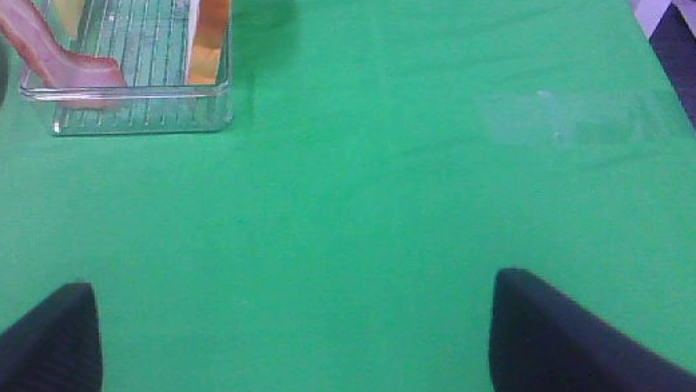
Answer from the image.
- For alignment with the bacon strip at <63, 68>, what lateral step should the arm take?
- 14.9 centimeters to the left.
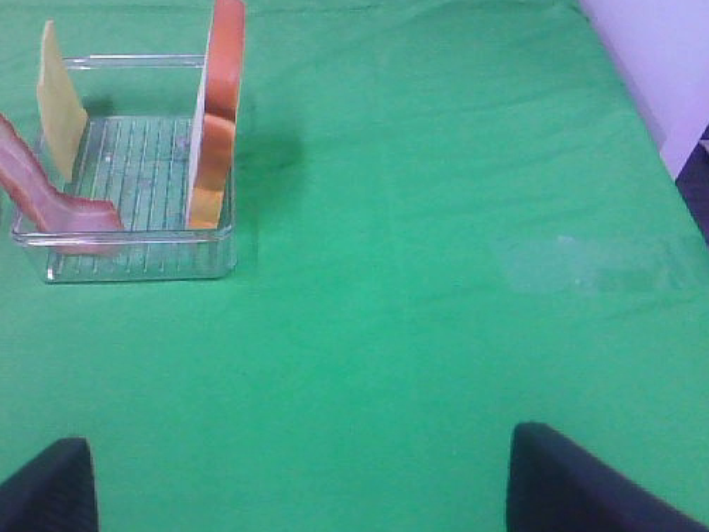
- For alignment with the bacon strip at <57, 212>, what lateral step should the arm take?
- 14.9 centimeters to the left.
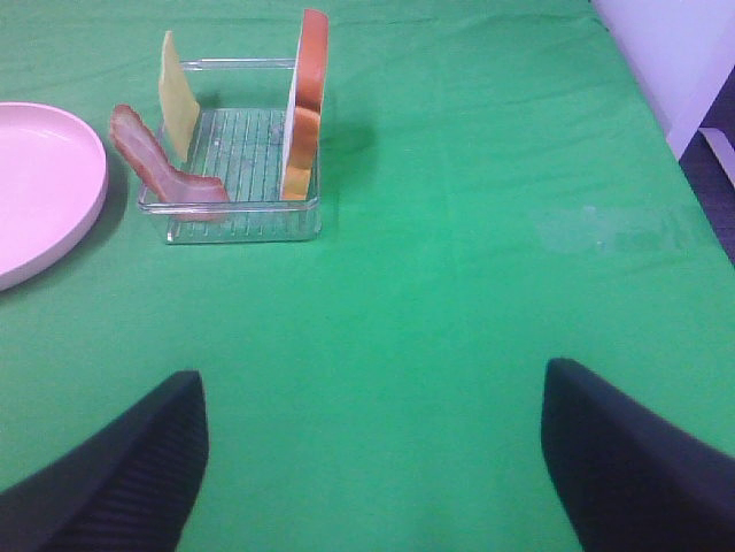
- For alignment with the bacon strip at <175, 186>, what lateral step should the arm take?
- 14.9 centimeters to the left.
